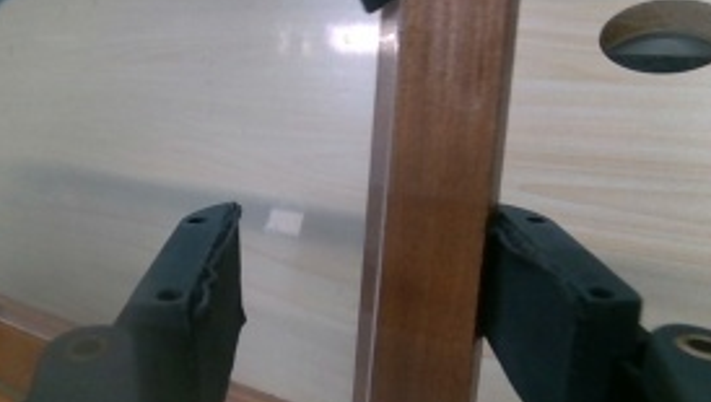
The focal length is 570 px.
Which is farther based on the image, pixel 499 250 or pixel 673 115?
pixel 673 115

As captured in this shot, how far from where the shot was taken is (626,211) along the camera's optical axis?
0.201 m

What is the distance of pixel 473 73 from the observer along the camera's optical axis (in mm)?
83

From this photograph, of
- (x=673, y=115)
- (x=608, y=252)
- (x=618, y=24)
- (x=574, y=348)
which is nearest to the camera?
(x=574, y=348)

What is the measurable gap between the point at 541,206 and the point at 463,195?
0.135 m

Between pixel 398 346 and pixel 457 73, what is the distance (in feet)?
0.144

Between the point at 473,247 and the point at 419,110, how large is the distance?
22mm

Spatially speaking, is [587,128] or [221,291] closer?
[221,291]

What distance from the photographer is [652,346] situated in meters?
0.070

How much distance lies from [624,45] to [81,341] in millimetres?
261

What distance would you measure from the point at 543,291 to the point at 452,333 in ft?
0.057

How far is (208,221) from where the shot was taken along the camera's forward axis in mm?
93

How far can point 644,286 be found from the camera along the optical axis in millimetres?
182

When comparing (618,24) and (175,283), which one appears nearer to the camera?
(175,283)

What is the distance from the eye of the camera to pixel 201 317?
0.073 meters

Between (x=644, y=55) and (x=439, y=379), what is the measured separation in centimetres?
21.3

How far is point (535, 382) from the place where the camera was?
8.1 centimetres

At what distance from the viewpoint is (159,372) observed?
0.232 ft

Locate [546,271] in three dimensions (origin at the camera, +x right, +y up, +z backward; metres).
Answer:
(0.026, -0.009, -0.078)

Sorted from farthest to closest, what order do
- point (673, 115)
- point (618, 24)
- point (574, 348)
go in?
point (618, 24) → point (673, 115) → point (574, 348)

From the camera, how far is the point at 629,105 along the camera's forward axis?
0.754 ft

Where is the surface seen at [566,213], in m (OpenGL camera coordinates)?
(0.075, -0.005, -0.207)

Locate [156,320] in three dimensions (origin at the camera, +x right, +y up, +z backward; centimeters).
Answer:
(-2.5, -1.5, -6.9)
